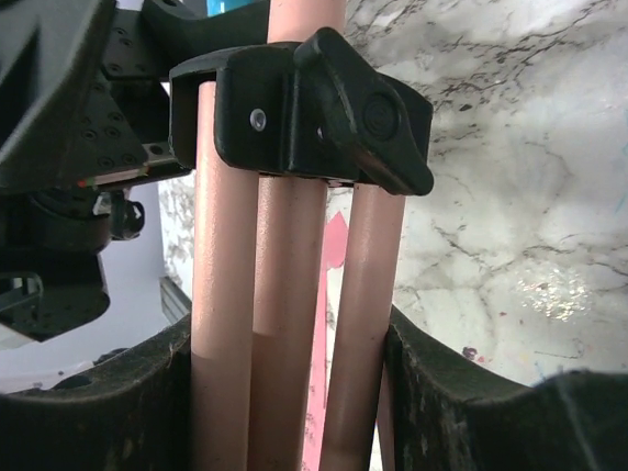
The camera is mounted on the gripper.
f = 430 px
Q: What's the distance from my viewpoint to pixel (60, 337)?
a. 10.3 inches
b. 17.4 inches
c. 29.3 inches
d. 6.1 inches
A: c
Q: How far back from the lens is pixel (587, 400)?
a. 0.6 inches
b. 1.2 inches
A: b
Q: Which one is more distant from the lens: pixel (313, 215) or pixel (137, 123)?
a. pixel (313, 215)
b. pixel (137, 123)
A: b
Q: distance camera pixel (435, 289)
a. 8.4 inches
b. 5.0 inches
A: a
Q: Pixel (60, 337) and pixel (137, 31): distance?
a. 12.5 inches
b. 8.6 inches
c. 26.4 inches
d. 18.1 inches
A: c
